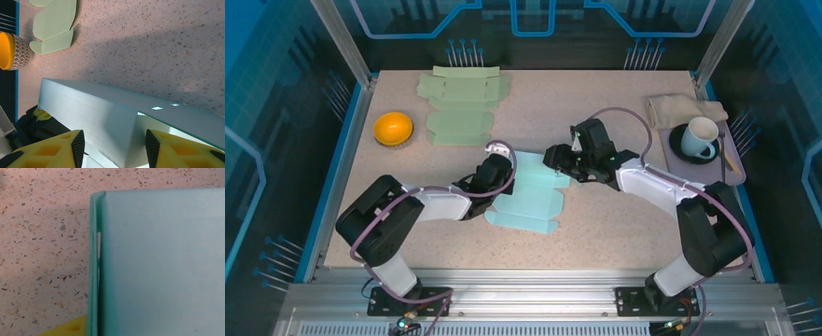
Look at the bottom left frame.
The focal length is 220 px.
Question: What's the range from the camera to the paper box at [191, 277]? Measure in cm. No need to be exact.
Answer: 5 cm or so.

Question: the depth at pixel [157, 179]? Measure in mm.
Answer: Close to 189 mm.

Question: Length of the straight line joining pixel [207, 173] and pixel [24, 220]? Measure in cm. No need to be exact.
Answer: Around 16 cm, point to point.

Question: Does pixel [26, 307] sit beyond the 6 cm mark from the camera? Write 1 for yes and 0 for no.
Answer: 1

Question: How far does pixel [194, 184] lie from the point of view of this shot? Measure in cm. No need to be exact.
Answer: Roughly 19 cm.

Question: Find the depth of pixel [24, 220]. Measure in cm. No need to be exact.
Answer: It's 16 cm away.

